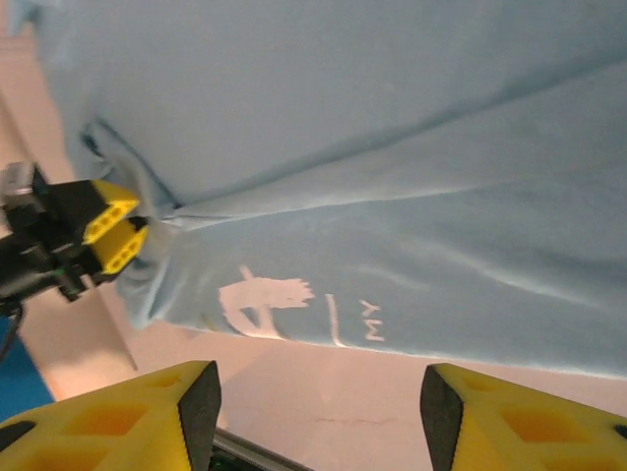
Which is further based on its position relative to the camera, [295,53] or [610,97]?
[295,53]

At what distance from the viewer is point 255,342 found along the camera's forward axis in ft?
1.15

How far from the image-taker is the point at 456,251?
179 mm

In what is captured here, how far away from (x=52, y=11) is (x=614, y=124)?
0.48 m

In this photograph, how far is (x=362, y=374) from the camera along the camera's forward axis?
262 millimetres

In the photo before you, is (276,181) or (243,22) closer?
(243,22)

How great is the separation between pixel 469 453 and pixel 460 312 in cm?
13.1

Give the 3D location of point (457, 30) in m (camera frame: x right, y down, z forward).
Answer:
(0.053, -0.075, 0.145)

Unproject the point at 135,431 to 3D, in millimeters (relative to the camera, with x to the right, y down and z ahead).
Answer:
(-27, 30, 61)

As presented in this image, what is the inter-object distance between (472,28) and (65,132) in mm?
512

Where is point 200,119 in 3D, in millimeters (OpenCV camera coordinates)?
(-79, -82, 281)

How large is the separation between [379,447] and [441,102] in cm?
23.6

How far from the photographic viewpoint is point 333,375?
286 millimetres

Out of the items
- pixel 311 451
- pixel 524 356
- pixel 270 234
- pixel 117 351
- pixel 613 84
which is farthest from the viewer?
pixel 117 351

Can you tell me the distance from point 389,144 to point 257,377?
275mm

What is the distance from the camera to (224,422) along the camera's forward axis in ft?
1.63

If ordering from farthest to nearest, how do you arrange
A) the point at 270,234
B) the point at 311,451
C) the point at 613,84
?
the point at 311,451, the point at 270,234, the point at 613,84

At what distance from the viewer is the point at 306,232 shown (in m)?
0.25

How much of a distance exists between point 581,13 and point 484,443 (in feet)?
0.42

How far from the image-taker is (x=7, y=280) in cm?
31.5

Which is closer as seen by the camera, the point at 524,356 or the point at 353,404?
the point at 524,356

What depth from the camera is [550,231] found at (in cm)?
14.8

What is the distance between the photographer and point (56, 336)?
27.34 inches
